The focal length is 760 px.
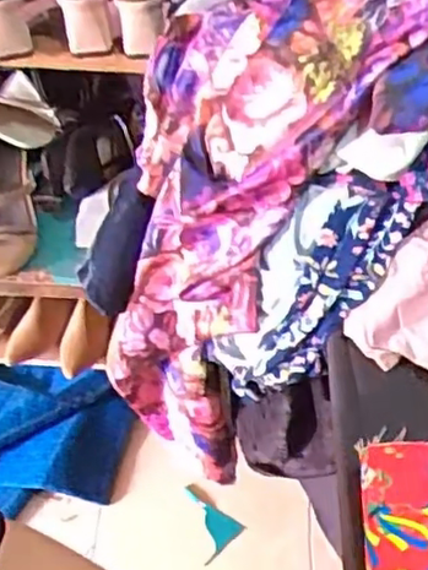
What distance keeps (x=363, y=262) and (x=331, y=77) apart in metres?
0.142

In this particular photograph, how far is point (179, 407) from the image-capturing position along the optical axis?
2.973ft

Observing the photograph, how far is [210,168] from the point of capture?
0.640 meters

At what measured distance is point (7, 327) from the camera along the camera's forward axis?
4.729 ft

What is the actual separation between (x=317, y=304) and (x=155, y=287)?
8.52 inches

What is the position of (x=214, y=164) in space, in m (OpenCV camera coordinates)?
(0.001, -0.097, 0.635)

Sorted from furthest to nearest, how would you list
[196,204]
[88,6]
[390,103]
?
[88,6]
[196,204]
[390,103]

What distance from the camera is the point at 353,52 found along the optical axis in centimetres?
59.3

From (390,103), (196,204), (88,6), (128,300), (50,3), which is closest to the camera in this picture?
(390,103)

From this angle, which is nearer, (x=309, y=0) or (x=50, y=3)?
(x=309, y=0)

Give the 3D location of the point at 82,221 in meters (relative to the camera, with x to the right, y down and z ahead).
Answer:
(-0.177, -0.085, 1.074)

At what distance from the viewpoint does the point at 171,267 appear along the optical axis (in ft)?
2.500

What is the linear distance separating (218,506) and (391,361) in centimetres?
95.0

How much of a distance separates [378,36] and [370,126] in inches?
2.95

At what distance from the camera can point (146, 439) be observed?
4.976 feet

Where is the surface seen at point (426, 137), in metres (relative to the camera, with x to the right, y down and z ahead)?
(0.150, -0.104, 0.541)

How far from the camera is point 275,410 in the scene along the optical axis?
789 mm

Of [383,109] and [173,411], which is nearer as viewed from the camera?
[383,109]

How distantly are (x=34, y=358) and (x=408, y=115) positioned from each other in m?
1.040

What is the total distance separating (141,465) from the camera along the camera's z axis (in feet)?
4.959

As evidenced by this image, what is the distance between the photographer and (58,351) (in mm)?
1443

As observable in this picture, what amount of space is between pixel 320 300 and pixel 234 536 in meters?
0.949

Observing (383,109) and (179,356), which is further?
(179,356)
